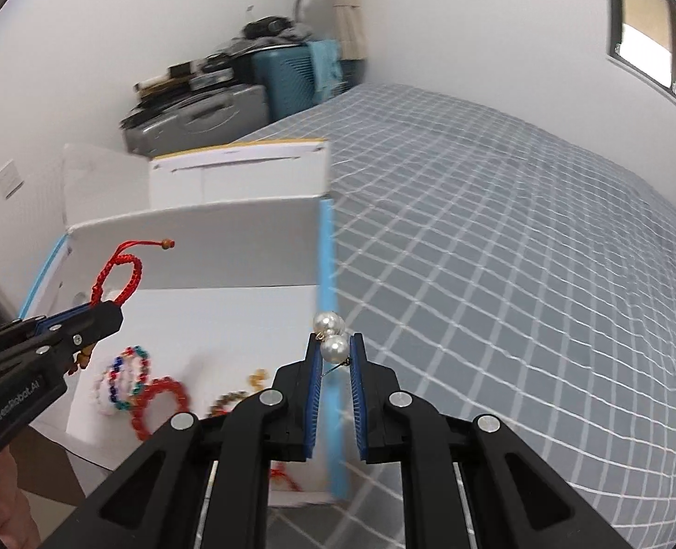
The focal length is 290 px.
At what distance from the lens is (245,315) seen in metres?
0.301

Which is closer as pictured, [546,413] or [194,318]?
[546,413]

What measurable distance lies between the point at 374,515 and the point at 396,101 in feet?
3.545

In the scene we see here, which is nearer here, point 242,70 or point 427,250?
point 427,250

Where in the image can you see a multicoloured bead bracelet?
(129,380)

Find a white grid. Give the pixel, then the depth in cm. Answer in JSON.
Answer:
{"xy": [494, 272], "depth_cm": 35.0}

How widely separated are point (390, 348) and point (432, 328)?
0.175 feet

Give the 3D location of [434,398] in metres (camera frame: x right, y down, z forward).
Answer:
(0.088, 0.113, 0.234)

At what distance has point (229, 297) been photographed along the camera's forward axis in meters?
0.316

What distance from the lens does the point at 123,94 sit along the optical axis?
577 mm

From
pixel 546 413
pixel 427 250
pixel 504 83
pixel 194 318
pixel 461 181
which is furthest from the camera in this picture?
pixel 504 83

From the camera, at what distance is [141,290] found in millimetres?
321

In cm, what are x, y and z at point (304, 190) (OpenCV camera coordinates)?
(-5.5, -13.9, 45.9)

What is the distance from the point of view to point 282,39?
29.93 inches

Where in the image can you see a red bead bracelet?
(159,405)

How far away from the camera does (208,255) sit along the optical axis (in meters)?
0.286

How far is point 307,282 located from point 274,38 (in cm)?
97.5

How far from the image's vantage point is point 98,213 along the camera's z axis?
0.968ft

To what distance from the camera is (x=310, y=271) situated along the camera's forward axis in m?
0.311

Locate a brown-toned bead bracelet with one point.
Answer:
(231, 400)

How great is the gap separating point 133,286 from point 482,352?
1.023 ft
